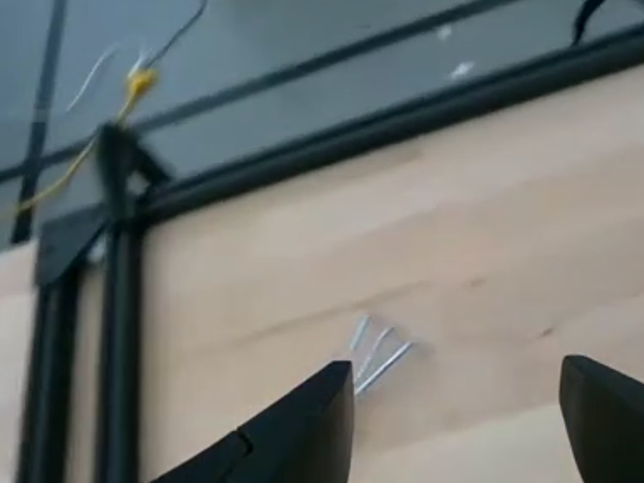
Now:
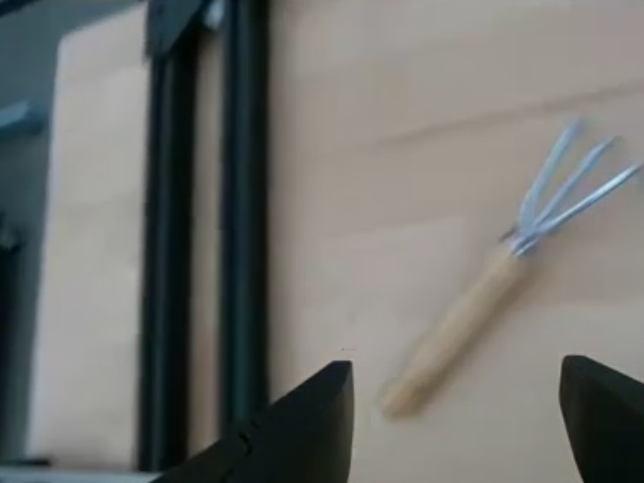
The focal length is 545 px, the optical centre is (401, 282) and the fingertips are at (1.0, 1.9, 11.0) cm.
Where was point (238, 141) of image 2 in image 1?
[115, 351]
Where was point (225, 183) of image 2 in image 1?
[102, 389]
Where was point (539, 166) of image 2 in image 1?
[345, 349]
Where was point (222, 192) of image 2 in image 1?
[99, 395]
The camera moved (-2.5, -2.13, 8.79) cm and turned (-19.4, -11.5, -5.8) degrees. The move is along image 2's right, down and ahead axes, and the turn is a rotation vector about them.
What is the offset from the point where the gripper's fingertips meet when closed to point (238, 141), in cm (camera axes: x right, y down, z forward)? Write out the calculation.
Match in image 1: (115, 351)
Lens distortion: small
With the camera's turn undone = (115, 351) rotated by (19.4, 11.5, 5.8) degrees = (243, 143)
Disparity in x = 243 − 238 = 5 px, too small to triangulate
Depth ≈ 30.3 cm
Right of the camera = (x − centre x) × depth / focal length = (238 − 401) × 30.3 / 545 = -9.1 cm
Down from the camera = (y − centre y) × depth / focal length = (141 − 282) × 30.3 / 545 = -7.8 cm
Offset = (right, down, depth) − fingertips = (-9.1, -7.8, 30.3) − (1.0, 1.9, 11.0) = (-10.1, -9.7, 19.3) cm
Would the fingertips close on that exact spot? no
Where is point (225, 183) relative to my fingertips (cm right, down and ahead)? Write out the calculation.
Match in image 1: (102, 389)
Lens distortion: small
With the camera's turn undone = (102, 389) rotated by (19.4, 11.5, 5.8) degrees = (233, 178)
Disparity in x = 233 − 225 = 8 px, too small to triangulate
Depth ≈ 30.1 cm
Right of the camera = (x − centre x) × depth / focal length = (225 − 401) × 30.1 / 545 = -9.7 cm
Down from the camera = (y − centre y) × depth / focal length = (183 − 282) × 30.1 / 545 = -5.5 cm
Offset = (right, down, depth) − fingertips = (-9.7, -5.5, 30.1) − (1.0, 1.9, 11.0) = (-10.7, -7.4, 19.1) cm
Would the fingertips close on that exact spot? no
